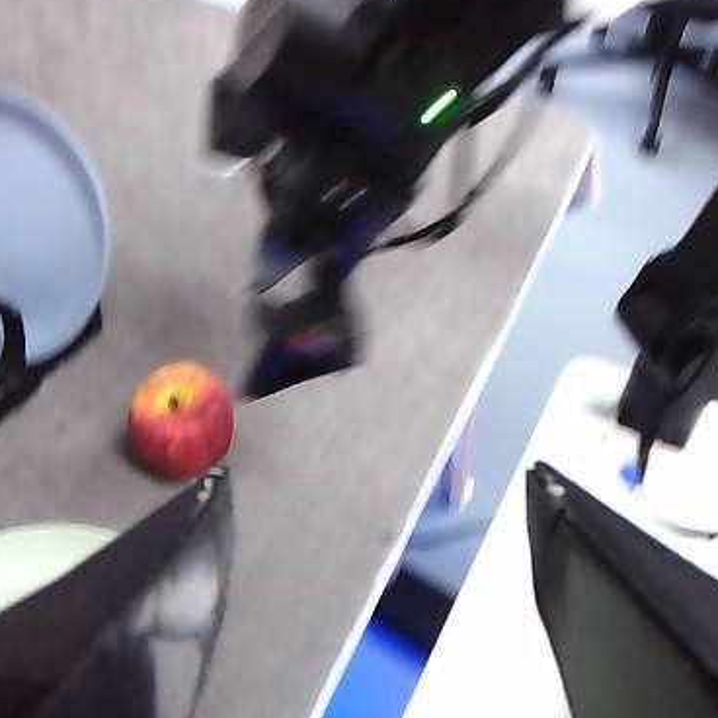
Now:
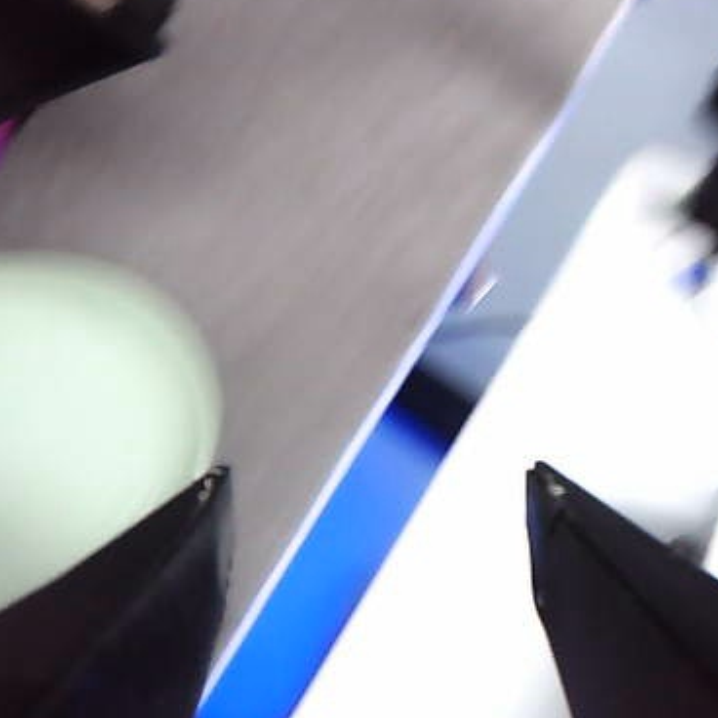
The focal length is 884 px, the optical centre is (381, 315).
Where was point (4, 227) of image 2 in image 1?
[21, 484]
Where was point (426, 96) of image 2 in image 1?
[384, 328]
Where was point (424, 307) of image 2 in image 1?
[394, 521]
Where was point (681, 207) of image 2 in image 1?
[613, 411]
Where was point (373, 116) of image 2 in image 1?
hidden
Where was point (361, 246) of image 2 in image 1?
[336, 470]
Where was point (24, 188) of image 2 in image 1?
[37, 447]
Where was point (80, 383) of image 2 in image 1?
hidden
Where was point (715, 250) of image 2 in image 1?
[649, 444]
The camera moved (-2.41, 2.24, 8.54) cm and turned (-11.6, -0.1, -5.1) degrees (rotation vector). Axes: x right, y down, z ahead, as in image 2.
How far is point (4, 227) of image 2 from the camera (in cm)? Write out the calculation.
In image 1: (21, 484)
Lens distortion: small
Without the rotation = (21, 484) rotated by (11.6, 0.1, 5.1) degrees = (22, 271)
Disparity in y = 271 - 227 = 44 px
Pixels from centre = 271 - 315 = -44 px
Depth = (focal length * move down - pixels from centre * move ahead) / disparity = (884 * 2.24 - (-44) * 8.54) / 44 = (1980.16 - (-375.76)) / 44 = 2355.92 / 44 = 53.5 cm
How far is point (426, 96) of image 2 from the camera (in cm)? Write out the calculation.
In image 1: (384, 328)
Lens distortion: small
Without the rotation = (384, 328) rotated by (11.6, 0.1, 5.1) degrees = (393, 148)
Disparity in y = 148 - 96 = 52 px
Pixels from centre = 148 - 315 = -167 px
Depth = (focal length * move down - pixels from centre * move ahead) / disparity = (884 * 2.24 - (-167) * 8.54) / 52 = (1980.16 - (-1426.18)) / 52 = 3406.34 / 52 = 65.5 cm
